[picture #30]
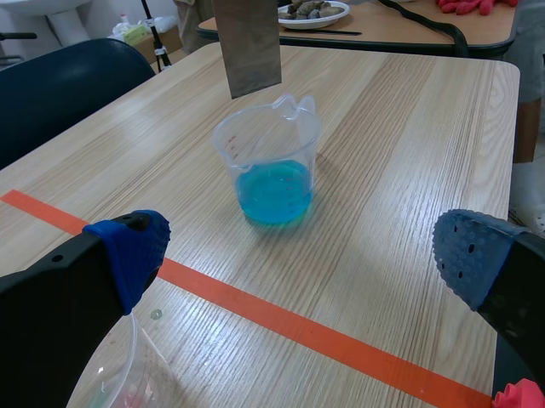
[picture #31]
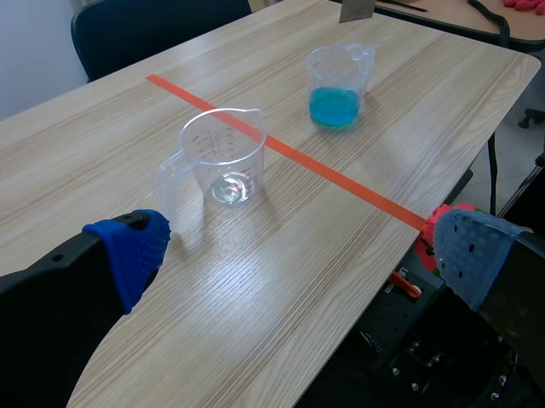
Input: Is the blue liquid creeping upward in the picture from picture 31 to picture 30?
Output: no
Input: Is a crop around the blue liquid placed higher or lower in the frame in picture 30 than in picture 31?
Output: lower
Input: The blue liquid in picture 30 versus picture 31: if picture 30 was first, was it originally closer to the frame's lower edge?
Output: yes
